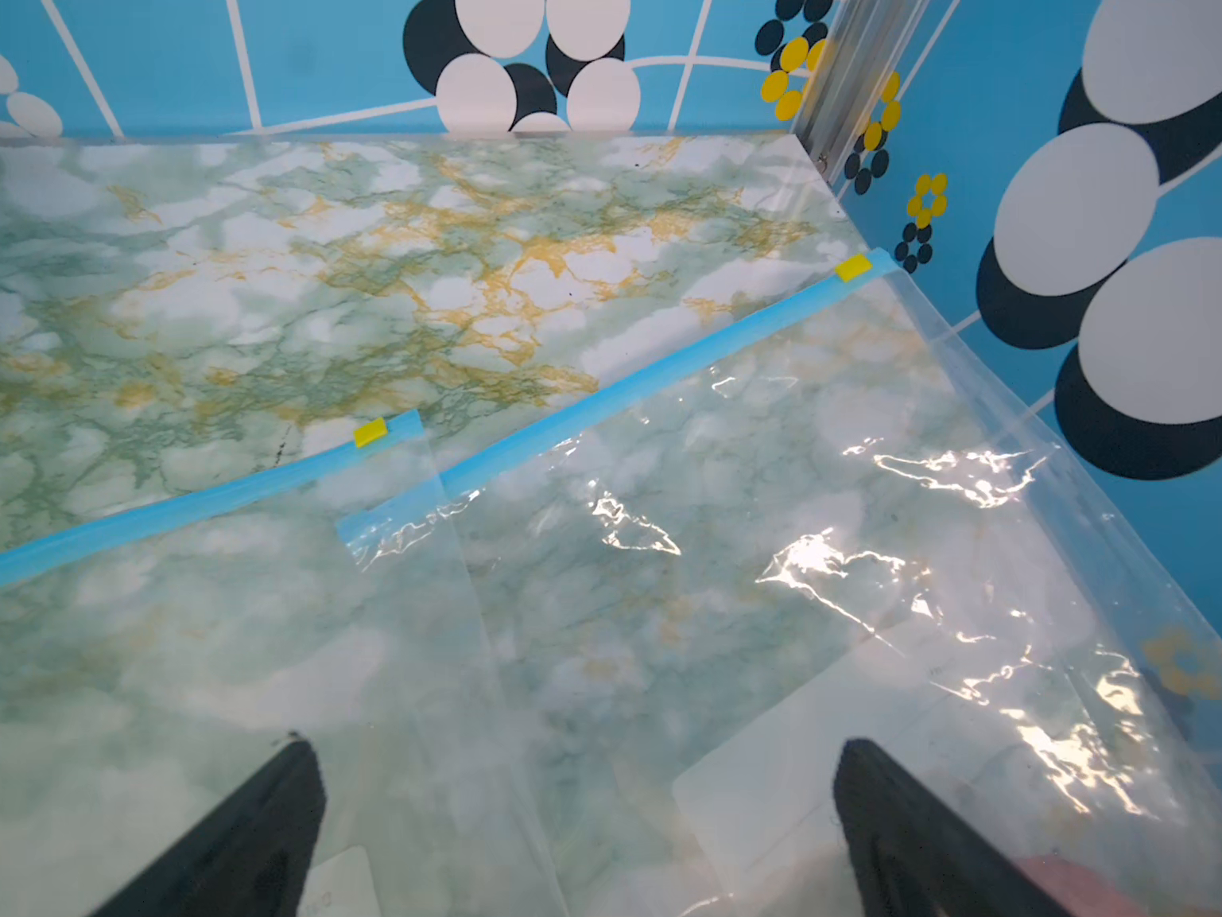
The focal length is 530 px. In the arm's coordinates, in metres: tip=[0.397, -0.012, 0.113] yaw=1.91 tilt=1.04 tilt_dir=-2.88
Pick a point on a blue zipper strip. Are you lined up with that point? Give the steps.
Blue zipper strip: pixel (35, 558)
Spot straight below the gripper: (531, 802)
Gap right in the image ≈ -0.189 m
Gap up in the image ≈ 0.071 m
Image right, in the arm's axes = (cos(yaw), sin(yaw)) = (cos(1.91), sin(1.91)) = (-0.333, 0.943)
Image up, in the arm's axes = (-sin(yaw), cos(yaw)) = (-0.943, -0.333)
Move = gap right × image right + gap up × image up = -0.189 × (-0.333, 0.943) + 0.071 × (-0.943, -0.333) = (-0.004, -0.202) m
Goal = tip + move = (0.397, -0.012) + (-0.004, -0.202) = (0.393, -0.214) m
Length of the move = √((-0.004)² + (-0.202)²) = 0.202 m
Lined up (within 0.02 m)? 0.202 ≥ 0.02, so no
